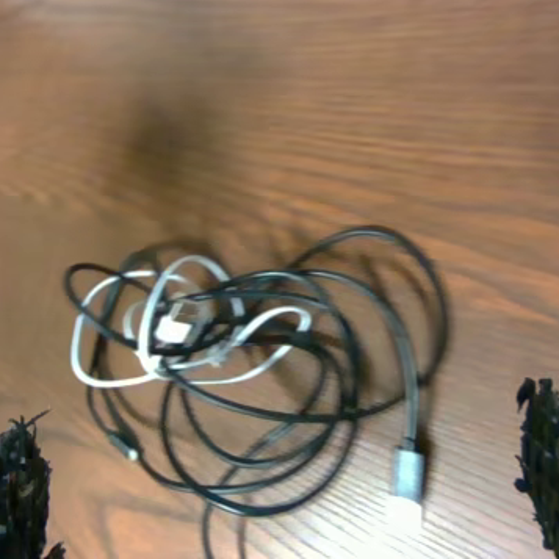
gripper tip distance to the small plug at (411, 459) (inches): 7.6
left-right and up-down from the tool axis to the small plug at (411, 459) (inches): 2.9 right, 4.9 down
